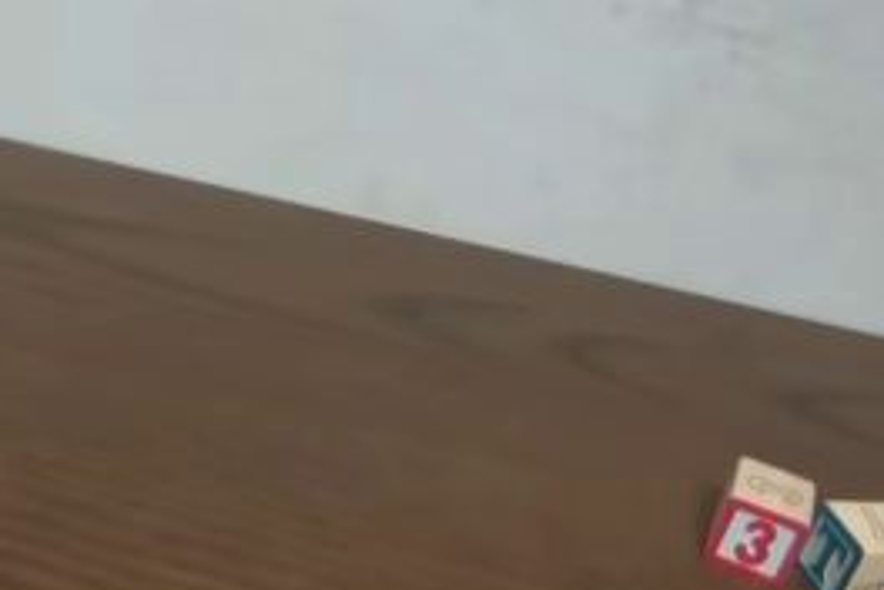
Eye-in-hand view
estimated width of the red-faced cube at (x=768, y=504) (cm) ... 3.1
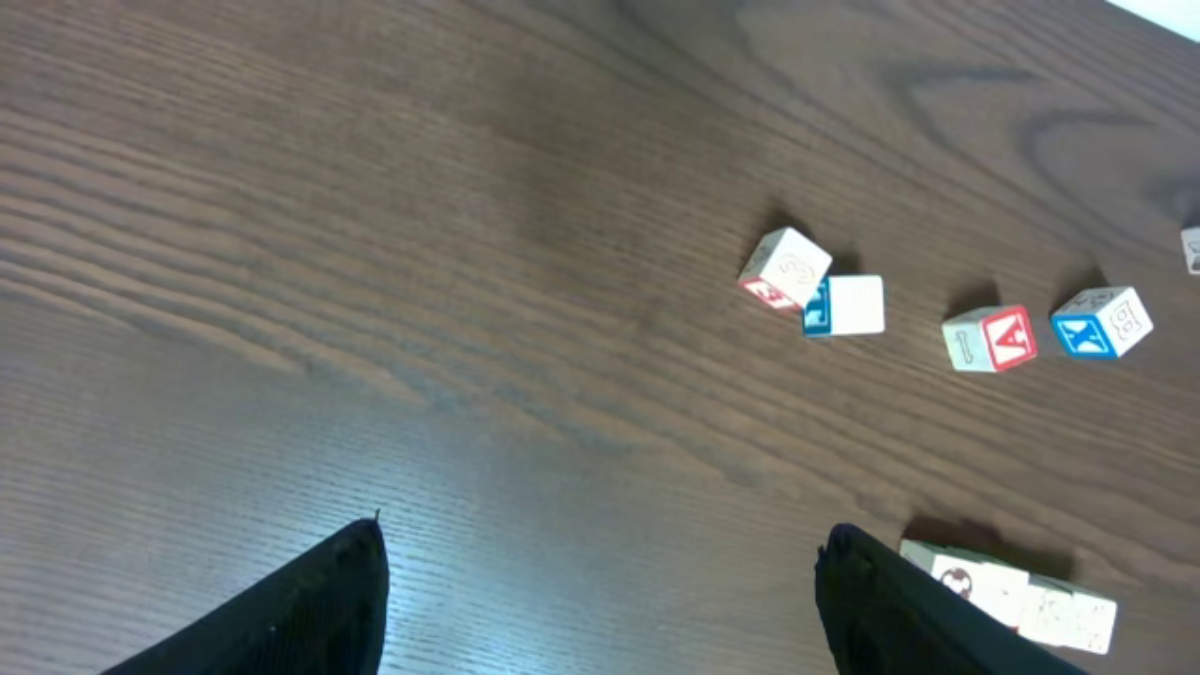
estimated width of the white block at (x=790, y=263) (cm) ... 3.7
